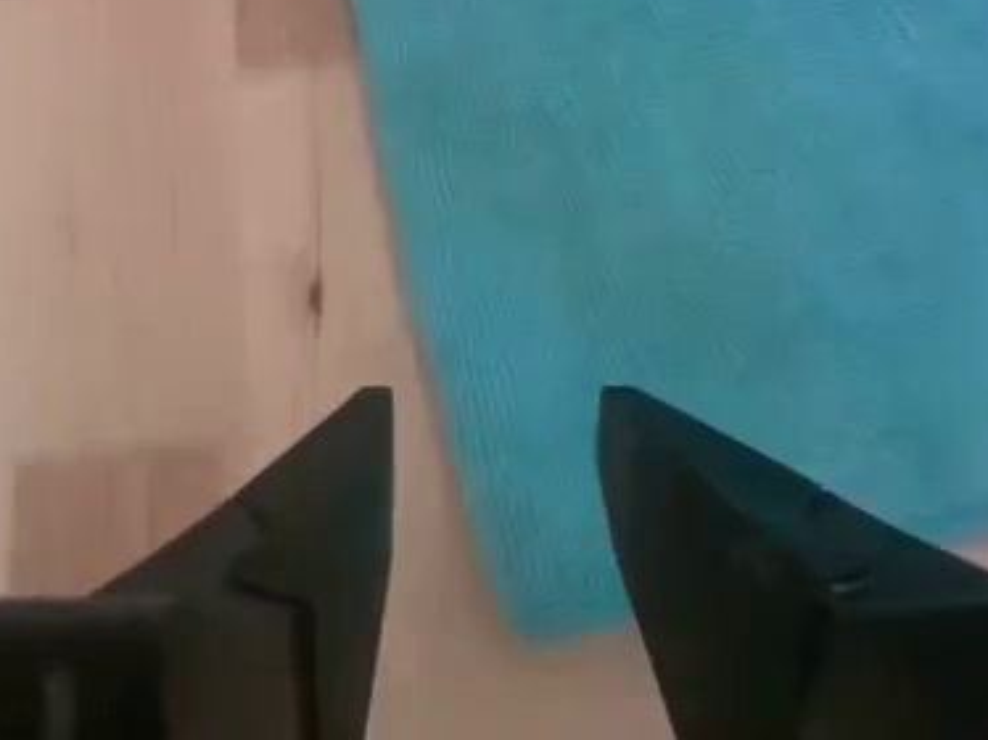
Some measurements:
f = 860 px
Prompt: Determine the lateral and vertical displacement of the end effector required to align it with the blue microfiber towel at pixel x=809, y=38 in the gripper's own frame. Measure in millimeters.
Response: 72 millimeters to the right; 38 millimeters up

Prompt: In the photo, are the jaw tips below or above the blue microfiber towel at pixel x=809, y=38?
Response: below

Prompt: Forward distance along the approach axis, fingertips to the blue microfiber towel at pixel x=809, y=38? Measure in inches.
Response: 3.5 inches

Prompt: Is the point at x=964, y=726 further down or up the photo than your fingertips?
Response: down

